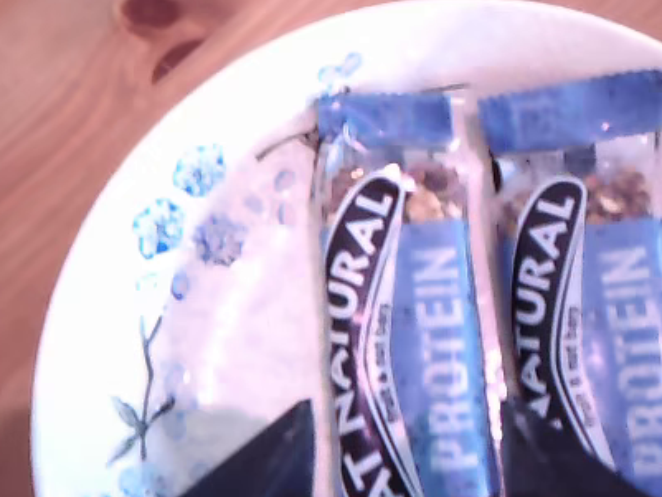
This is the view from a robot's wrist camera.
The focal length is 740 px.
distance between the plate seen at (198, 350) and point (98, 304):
2.7 centimetres
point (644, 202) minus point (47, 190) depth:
-3.5 centimetres
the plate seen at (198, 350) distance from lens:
19.0 centimetres
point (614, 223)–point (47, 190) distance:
15.2 centimetres
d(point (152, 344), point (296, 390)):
3.7 centimetres
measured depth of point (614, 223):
17.4 centimetres
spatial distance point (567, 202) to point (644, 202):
2.0 centimetres
